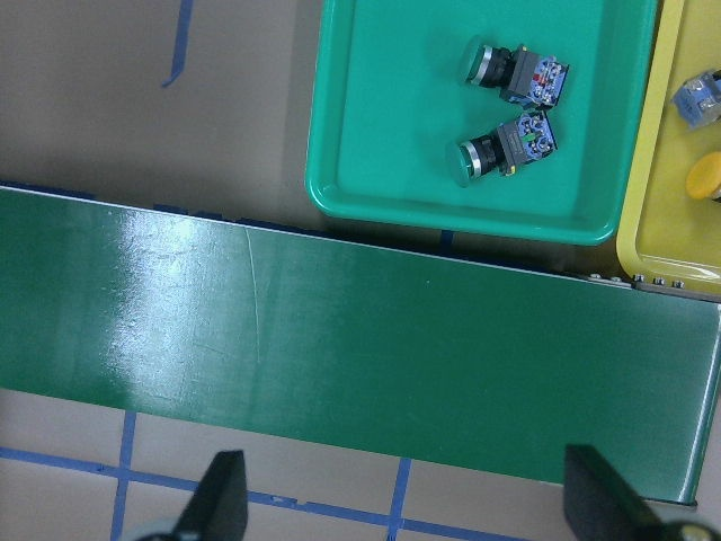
As the gripper's camera sees it, which way, up or down, to aim at the green tray at (383,114)? Go up.
Would a 20 centimetres advance of the TCP along its approach vector fall short of the green tray at (383,114)? (Y/N) Y
